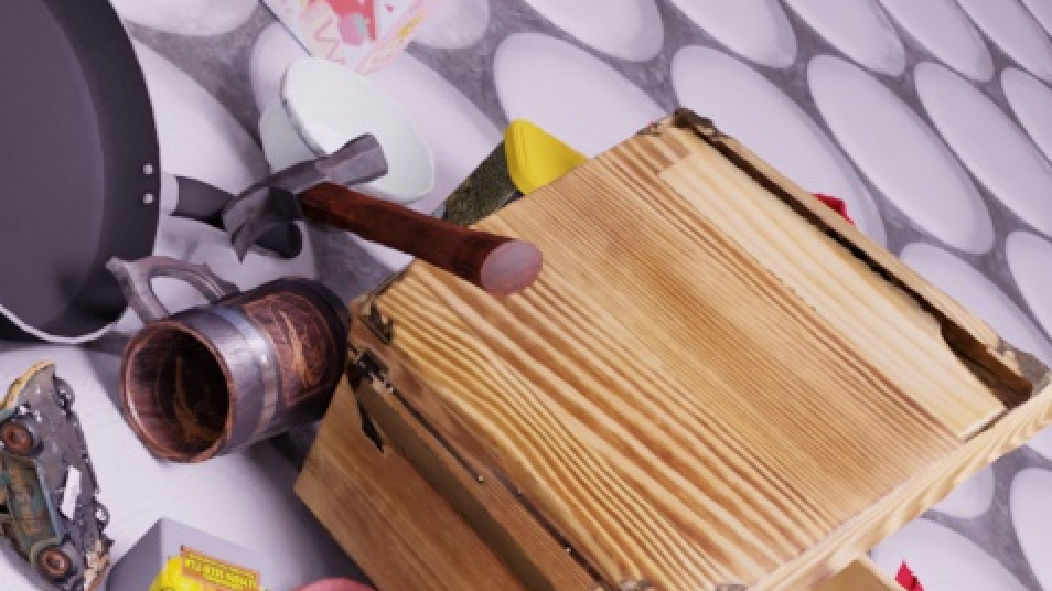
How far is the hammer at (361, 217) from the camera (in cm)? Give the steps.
Edge pixels: (216, 215), (542, 267)
True size parallel to the image plane ≈ 16.9 cm
Apparent size = √((542 - 216)² + (267 - 215)²) = 330 px
Focal length ≈ 2020 px
Depth = focal length · true size / apparent size = 2020 · 16.9 / 330 = 103.4 cm
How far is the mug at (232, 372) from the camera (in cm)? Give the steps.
Edge pixels: (121, 359), (345, 359)
True size parallel to the image plane ≈ 11.6 cm
Apparent size = 345 - 121 = 224 px
Depth = focal length · true size / apparent size = 2020 · 11.6 / 224 = 104.6 cm
